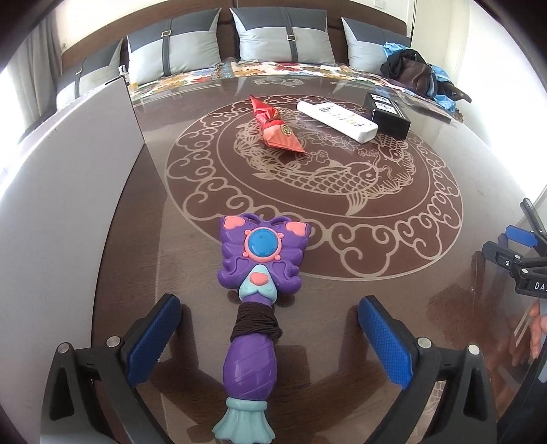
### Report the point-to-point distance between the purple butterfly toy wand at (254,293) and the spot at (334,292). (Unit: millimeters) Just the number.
52

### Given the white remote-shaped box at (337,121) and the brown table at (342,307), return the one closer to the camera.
brown table

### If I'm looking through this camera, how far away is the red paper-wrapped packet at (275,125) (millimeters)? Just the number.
180

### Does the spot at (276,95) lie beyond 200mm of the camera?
Yes

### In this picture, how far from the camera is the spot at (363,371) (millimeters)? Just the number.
90

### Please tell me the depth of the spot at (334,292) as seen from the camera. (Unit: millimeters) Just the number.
118

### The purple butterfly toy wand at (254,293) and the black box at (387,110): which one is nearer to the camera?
purple butterfly toy wand

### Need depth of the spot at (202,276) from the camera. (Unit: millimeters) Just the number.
124

